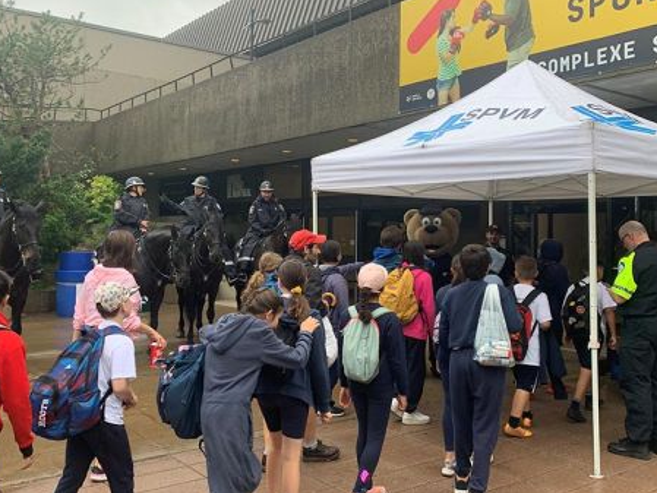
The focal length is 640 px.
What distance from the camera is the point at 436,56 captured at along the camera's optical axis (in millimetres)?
9088

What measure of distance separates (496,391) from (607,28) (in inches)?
201

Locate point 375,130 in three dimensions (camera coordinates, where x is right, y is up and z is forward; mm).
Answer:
(846, 2098, 11548)

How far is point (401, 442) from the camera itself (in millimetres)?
5630

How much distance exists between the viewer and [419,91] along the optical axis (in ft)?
30.8

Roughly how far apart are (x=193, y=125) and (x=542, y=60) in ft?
33.3

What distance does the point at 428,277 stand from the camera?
18.9 ft

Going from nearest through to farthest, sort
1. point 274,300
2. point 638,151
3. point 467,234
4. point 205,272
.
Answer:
point 274,300
point 638,151
point 205,272
point 467,234

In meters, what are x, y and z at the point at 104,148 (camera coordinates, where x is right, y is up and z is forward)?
(-7.92, 3.47, 22.17)

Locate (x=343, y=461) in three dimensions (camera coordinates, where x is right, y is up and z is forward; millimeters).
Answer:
(114, -1711, 5125)

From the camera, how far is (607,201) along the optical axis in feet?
32.5

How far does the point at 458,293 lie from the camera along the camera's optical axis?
4.40 m

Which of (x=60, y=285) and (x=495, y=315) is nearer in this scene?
(x=495, y=315)

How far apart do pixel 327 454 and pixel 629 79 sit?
5.64m

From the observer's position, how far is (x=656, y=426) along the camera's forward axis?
5322 mm

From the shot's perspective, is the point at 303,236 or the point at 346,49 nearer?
the point at 303,236

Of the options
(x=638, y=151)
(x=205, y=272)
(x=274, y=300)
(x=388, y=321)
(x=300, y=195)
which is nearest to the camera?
(x=274, y=300)

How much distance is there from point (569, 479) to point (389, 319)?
1986 millimetres

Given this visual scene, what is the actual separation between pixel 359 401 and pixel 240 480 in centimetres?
118

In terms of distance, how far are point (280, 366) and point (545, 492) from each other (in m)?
2.45

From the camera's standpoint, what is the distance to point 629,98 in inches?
344

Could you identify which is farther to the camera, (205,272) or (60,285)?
(60,285)

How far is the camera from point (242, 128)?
45.7 ft
